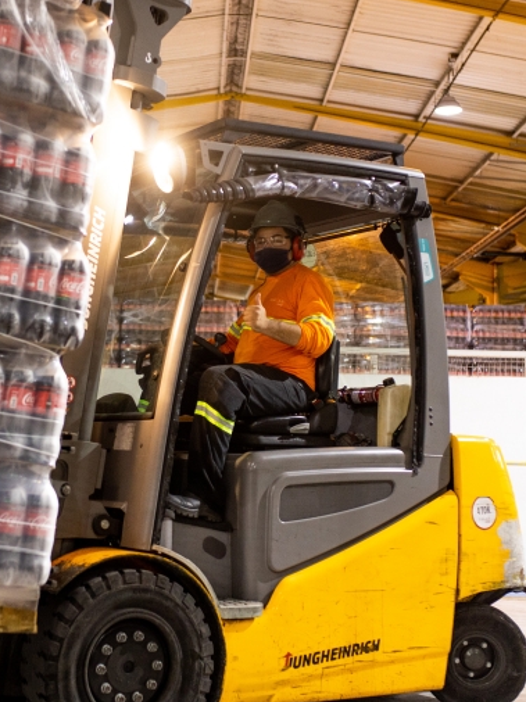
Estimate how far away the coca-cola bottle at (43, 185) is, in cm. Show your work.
Edges: (53, 139), (41, 220)
Actual span ≈ 28.2 cm
Span in pixels = sqrt((53 - 41)^2 + (220 - 139)^2) = 82 px
Focal length ≈ 1110 px
Distance = focal length * actual span / span in pixels = 1110 * 28.2 / 82 = 381.7 cm
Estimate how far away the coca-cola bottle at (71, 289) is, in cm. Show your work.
Edges: (77, 242), (66, 350)
Actual span ≈ 37.7 cm
Span in pixels = sqrt((77 - 66)^2 + (350 - 242)^2) = 109 px
Distance = focal length * actual span / span in pixels = 1110 * 37.7 / 109 = 383.9 cm
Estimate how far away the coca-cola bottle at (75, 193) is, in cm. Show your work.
Edges: (79, 144), (73, 229)
Actual span ≈ 29.7 cm
Span in pixels = sqrt((79 - 73)^2 + (229 - 144)^2) = 85 px
Distance = focal length * actual span / span in pixels = 1110 * 29.7 / 85 = 387.8 cm
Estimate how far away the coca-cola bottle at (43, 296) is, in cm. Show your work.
Edges: (46, 238), (34, 341)
Actual span ≈ 35.3 cm
Span in pixels = sqrt((46 - 34)^2 + (341 - 238)^2) = 104 px
Distance = focal length * actual span / span in pixels = 1110 * 35.3 / 104 = 376.8 cm
